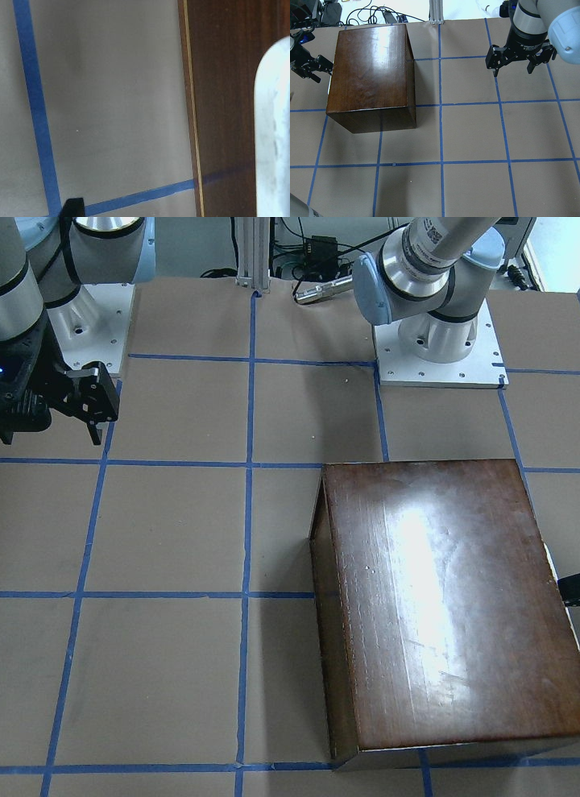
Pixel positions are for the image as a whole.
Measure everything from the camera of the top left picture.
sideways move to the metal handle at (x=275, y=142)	right 3 centimeters
